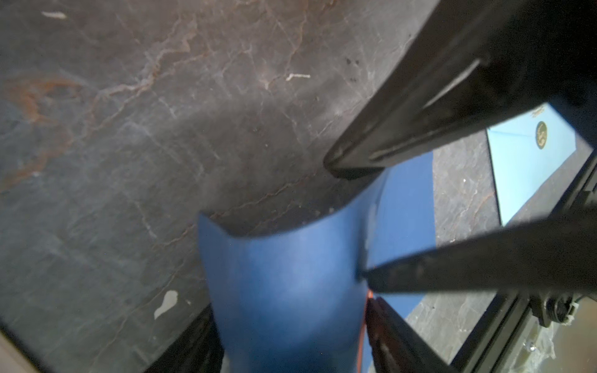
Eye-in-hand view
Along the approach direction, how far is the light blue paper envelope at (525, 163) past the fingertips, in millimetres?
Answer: 160
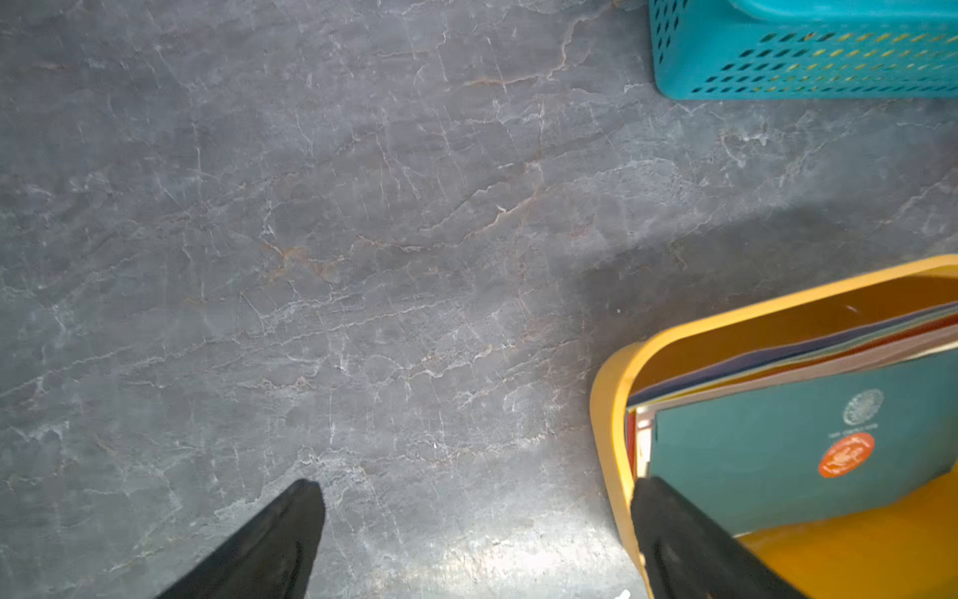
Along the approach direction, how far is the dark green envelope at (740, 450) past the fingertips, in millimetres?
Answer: 65
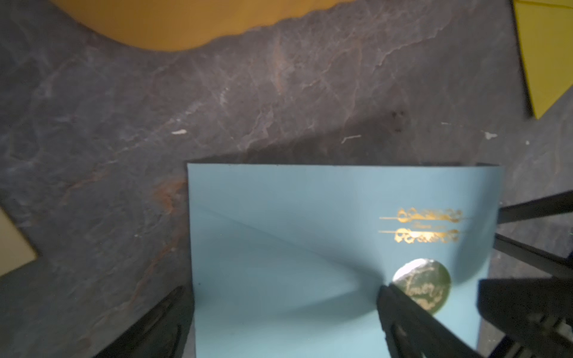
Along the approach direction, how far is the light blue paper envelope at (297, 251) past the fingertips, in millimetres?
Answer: 15
